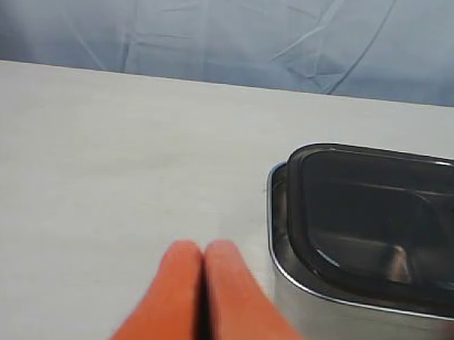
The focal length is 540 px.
To face the lunch box at pixel (362, 322) head-on, the hand should translate 3.5 in to the right and 5.1 in down.
Counting only the direction the gripper points, the lunch box at pixel (362, 322) is ahead of the jaw tips by 5.8 in.
